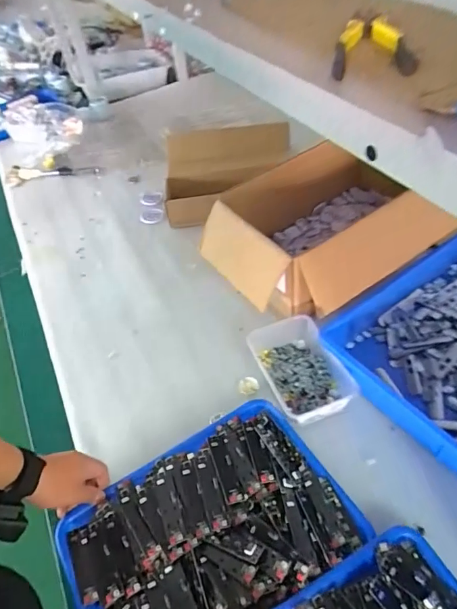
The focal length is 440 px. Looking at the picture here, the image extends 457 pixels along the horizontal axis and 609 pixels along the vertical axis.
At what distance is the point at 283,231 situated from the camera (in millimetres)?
919

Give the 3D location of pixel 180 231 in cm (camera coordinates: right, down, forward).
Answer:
(-11.1, -16.7, 100.4)

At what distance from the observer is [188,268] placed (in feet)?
3.068

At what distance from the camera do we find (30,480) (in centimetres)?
49.4

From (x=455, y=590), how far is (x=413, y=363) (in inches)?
12.46

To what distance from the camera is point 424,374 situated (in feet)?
2.247

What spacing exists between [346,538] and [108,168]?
108.5cm

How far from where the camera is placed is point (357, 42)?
20.46 inches

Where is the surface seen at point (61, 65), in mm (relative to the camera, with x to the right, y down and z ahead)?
(-655, -935, 1713)

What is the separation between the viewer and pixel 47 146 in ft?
4.259

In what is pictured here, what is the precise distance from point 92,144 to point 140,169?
0.165 m

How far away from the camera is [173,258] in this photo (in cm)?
95.8

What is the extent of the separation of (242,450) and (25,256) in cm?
68.8

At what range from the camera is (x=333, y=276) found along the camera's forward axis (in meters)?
0.687

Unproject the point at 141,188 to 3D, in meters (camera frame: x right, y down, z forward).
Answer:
(-0.230, -0.307, 1.160)

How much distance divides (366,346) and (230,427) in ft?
0.914

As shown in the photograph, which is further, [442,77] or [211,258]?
[211,258]

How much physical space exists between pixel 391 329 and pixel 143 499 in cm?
48.1

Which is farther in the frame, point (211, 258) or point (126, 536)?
point (211, 258)

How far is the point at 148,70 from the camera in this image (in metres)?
1.620

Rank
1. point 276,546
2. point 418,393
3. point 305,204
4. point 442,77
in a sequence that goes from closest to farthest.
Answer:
point 442,77 → point 276,546 → point 418,393 → point 305,204

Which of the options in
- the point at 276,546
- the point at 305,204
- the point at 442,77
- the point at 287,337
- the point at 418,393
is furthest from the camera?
the point at 305,204

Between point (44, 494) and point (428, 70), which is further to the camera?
point (44, 494)
